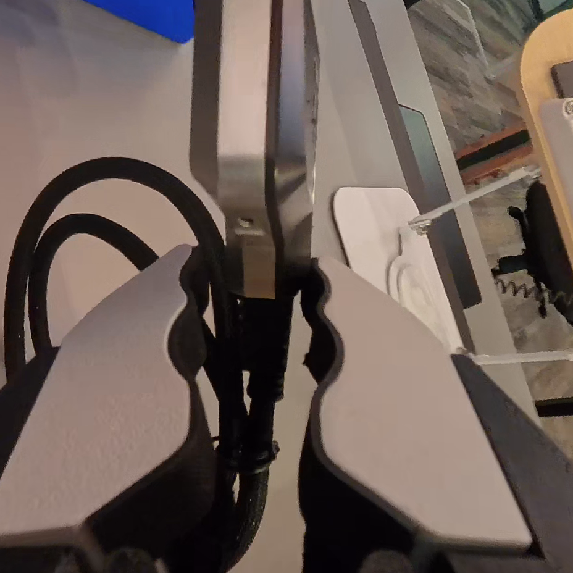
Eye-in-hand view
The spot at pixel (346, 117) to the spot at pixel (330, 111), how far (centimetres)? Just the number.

2.9

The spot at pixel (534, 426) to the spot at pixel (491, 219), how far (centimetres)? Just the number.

328.3

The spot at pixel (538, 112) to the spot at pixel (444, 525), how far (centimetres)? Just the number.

37.0

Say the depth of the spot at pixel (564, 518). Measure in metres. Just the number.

0.067

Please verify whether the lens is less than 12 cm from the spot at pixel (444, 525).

yes

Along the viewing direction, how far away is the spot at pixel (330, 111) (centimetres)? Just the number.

47.7

